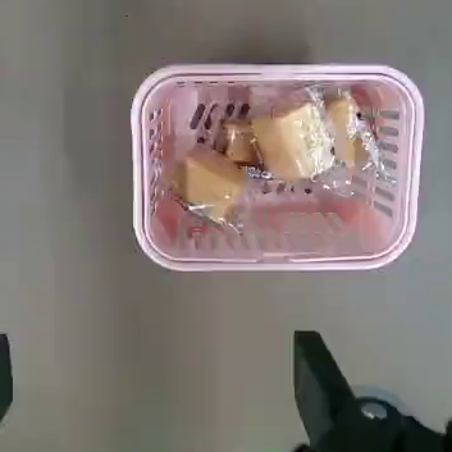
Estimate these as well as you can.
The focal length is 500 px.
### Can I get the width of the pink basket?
27.5 cm.

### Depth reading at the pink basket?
57.7 cm.

